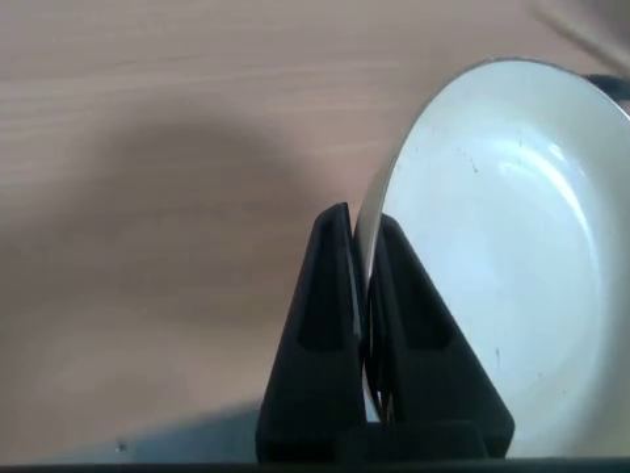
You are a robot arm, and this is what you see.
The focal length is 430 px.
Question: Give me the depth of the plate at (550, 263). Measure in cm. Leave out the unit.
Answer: 16.7

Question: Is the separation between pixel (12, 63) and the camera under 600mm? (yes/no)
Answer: Yes.

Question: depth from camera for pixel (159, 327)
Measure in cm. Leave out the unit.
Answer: 24.1

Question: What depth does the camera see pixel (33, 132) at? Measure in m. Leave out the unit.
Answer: 0.267

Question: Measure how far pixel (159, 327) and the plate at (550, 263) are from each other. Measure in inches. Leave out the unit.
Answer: 7.8

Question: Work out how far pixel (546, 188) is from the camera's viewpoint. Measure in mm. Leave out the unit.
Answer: 168

